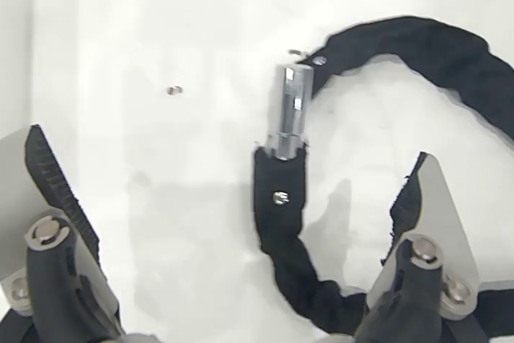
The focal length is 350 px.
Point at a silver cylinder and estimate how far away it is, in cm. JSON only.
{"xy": [291, 104], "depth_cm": 17.6}
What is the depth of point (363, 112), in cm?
20.5
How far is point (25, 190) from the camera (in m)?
0.089
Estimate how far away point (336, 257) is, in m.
0.189
